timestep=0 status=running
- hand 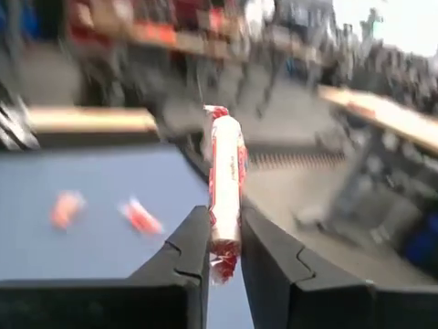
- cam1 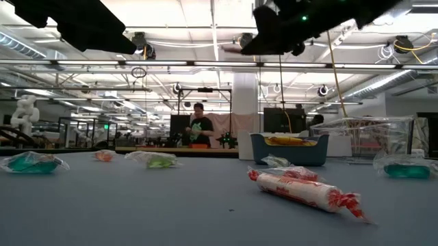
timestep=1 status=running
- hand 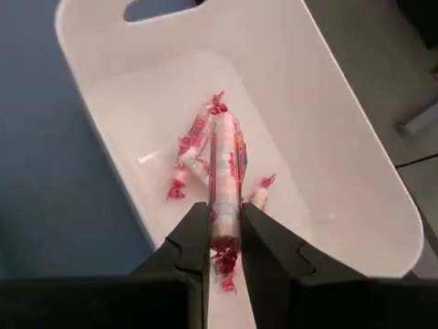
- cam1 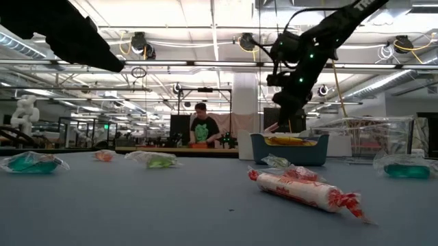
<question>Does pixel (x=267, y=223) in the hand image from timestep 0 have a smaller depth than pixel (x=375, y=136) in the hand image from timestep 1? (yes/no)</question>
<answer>Yes.</answer>
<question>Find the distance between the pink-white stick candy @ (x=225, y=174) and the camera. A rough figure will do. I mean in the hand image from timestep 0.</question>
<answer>Around 11 cm.</answer>
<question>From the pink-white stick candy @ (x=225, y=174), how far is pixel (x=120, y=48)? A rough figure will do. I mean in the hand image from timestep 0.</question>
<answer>Around 323 cm.</answer>
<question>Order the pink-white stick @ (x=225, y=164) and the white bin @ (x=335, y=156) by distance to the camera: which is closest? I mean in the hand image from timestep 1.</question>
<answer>The pink-white stick.</answer>
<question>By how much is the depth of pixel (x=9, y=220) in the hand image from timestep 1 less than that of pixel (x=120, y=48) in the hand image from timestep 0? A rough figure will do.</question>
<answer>278 cm.</answer>
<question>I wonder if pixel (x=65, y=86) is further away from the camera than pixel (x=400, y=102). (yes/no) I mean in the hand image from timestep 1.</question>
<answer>No.</answer>
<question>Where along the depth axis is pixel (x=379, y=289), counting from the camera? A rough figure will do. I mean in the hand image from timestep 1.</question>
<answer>Around 4 cm.</answer>
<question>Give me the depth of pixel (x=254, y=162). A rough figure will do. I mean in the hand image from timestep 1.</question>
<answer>Around 23 cm.</answer>
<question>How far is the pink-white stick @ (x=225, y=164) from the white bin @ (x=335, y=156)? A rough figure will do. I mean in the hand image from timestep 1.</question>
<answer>Around 11 cm.</answer>
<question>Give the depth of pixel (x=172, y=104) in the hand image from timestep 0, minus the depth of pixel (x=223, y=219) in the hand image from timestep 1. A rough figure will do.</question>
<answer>337 cm.</answer>
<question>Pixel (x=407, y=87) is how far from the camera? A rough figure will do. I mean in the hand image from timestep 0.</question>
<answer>Around 301 cm.</answer>
